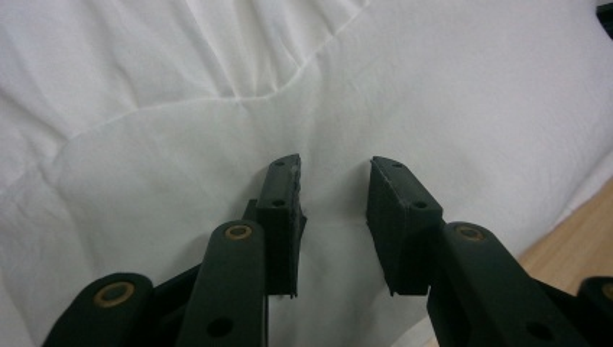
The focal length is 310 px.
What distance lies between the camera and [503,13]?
0.580 feet

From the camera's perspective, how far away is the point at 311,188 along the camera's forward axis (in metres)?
0.132

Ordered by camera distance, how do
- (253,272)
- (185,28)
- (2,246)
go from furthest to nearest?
(185,28), (2,246), (253,272)

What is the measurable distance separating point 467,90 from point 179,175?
0.486ft

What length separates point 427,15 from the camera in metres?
0.165

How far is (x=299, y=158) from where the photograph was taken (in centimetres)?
12.4

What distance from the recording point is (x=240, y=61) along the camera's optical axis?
13.3 cm

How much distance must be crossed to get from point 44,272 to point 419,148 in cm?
15.5

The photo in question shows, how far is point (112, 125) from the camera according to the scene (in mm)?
116

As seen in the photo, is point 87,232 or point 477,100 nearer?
point 87,232

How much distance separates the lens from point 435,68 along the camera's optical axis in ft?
0.538

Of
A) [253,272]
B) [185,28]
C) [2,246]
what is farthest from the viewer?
[185,28]

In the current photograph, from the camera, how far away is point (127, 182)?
4.50 inches

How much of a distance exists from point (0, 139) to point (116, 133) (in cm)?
3.4

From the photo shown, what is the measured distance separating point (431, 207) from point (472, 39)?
0.139 meters

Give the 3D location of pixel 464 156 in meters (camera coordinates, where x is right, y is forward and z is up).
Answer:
(0.078, 0.154, 0.008)

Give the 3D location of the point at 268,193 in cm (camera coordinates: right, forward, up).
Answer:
(-1.1, 8.6, -0.5)

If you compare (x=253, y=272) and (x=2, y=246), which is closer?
(x=253, y=272)

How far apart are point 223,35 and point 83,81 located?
0.063 m

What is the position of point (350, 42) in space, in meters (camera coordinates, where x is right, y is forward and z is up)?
(0.021, 0.150, 0.063)

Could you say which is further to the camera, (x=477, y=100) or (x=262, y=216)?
(x=477, y=100)

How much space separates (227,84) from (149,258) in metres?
0.073

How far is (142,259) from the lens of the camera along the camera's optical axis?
4.23 inches
